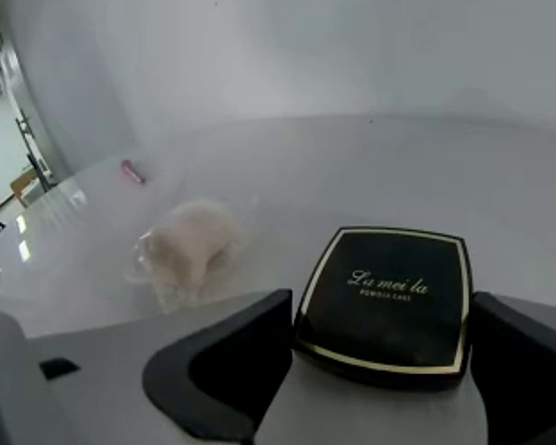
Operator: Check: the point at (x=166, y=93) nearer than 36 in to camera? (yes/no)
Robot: Yes
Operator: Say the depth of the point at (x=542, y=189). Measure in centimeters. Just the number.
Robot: 13.0
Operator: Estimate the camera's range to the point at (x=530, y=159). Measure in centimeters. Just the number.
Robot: 15.2
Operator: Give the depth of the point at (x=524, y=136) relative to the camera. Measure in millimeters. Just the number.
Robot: 171
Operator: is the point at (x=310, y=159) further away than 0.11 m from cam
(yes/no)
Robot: Yes
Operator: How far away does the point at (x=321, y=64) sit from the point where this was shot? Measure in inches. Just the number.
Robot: 11.1
